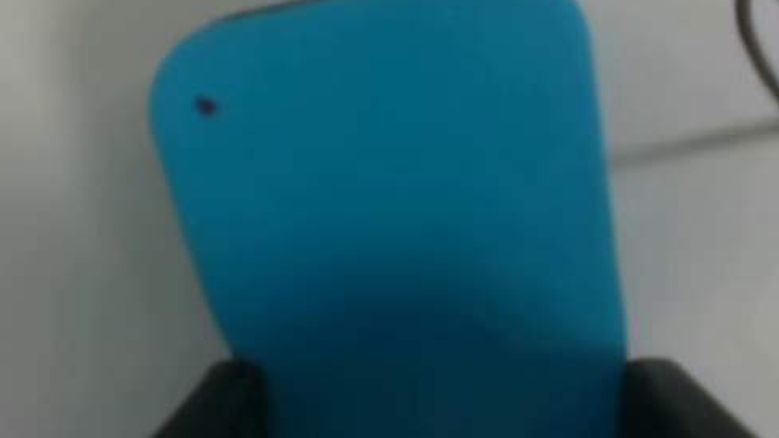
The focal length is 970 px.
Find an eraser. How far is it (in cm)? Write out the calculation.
Position in the image: (395, 244)
Opposite edges: (216, 318), (615, 272)
Size in the image = sqrt((615 - 216)**2 + (318 - 272)**2) = 402 px
True size ~ 4.8 cm
Distance = focal length * true size / size in the image = 970 * 4.8 / 402 = 11.6 cm
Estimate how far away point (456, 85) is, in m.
0.113
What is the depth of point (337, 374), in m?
0.115
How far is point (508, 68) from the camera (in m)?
0.113
